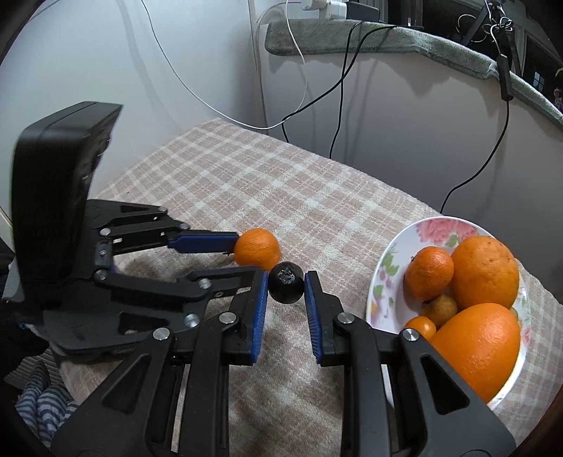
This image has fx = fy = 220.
The flowered white plate at (x=436, y=226) sits 0.151 m from the camera.
The camera is separated from the point at (x=462, y=303) by 0.102 m.
Measured point to point, the dark round fruit at (x=286, y=283) and the point at (x=462, y=303) are 0.122 m apart.
Between the point at (x=186, y=121) and the smaller mandarin at (x=429, y=273), the lens is nearest to the smaller mandarin at (x=429, y=273).
The dark round fruit at (x=286, y=283) lies at roughly 0.113 m from the camera.
Looking through the camera, the point at (x=431, y=302) is about 0.117 m away.
From the camera's viewpoint, the farther of the point at (x=427, y=146) and the point at (x=190, y=195) is the point at (x=427, y=146).
